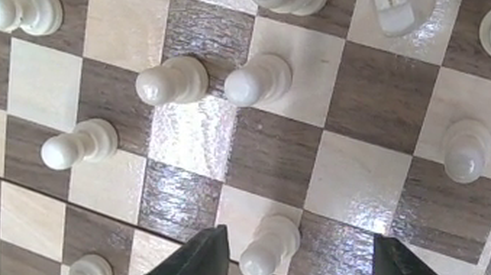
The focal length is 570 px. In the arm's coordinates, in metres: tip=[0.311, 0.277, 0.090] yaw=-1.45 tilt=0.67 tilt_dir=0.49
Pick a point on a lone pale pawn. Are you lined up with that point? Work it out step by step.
Lone pale pawn: pixel (270, 245)
Spot straight below the gripper: (338, 198)
Gap right in the image ≈ -0.019 m
Gap up in the image ≈ -0.012 m
Image right, in the arm's axes = (cos(yaw), sin(yaw)) = (cos(-1.45), sin(-1.45)) = (0.121, -0.993)
Image up, in the arm's axes = (-sin(yaw), cos(yaw)) = (0.993, 0.121)
Move = gap right * image right + gap up * image up = -0.019 * (0.121, -0.993) + (-0.012) * (0.993, 0.121) = (-0.014, 0.017) m
Target = tip + move = (0.311, 0.277) + (-0.014, 0.017) = (0.297, 0.294) m
Distance to move = sqrt((-0.014)^2 + 0.017^2) = 0.022 m
Lined up (within 0.02 m)? 0.022 >= 0.02, so no
